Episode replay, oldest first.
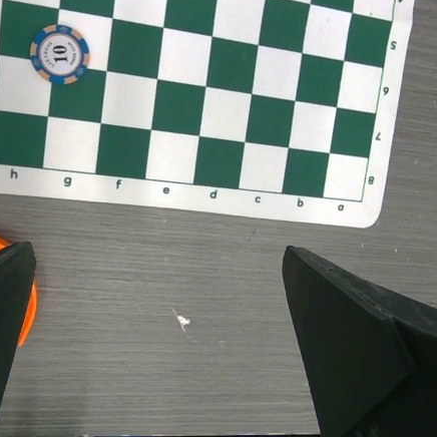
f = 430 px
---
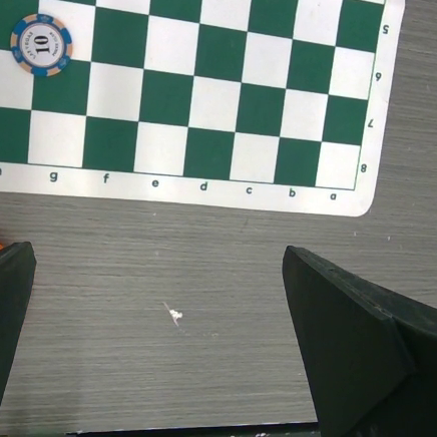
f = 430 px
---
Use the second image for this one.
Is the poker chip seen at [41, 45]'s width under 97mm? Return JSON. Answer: {"result": true}
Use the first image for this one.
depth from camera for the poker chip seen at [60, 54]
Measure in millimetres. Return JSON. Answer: {"result_mm": 300}
